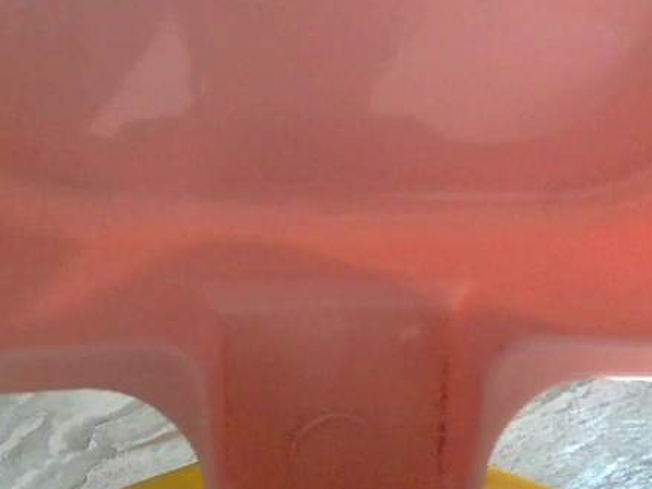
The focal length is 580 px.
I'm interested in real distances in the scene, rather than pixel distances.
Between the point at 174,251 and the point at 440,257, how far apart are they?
29 millimetres

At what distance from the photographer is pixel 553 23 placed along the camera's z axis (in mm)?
75

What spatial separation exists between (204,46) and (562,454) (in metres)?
0.146

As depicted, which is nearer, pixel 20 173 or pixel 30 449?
pixel 20 173

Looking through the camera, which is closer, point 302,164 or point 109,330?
point 109,330

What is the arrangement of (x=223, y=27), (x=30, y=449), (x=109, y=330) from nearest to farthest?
(x=109, y=330) → (x=223, y=27) → (x=30, y=449)

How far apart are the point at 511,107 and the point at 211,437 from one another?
2.20 inches

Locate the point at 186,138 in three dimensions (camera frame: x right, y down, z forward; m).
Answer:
(-0.018, -0.014, 0.077)

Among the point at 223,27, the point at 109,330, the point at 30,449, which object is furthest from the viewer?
the point at 30,449

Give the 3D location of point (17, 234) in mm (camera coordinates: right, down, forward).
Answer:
(-36, -1, 68)

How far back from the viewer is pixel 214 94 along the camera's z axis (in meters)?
0.076

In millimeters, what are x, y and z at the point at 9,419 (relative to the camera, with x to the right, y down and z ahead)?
(-73, 40, 132)

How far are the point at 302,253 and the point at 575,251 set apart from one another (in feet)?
0.101

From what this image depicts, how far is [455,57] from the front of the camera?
0.076 metres

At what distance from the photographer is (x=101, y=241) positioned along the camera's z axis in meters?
0.068

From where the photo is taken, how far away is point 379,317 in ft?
0.175

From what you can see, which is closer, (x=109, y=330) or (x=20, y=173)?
(x=109, y=330)

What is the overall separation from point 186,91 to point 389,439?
0.164 ft

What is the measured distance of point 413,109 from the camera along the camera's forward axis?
77mm

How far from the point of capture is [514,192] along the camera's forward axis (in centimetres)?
7.7

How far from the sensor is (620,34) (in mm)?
76

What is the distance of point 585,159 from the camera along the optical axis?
77 millimetres
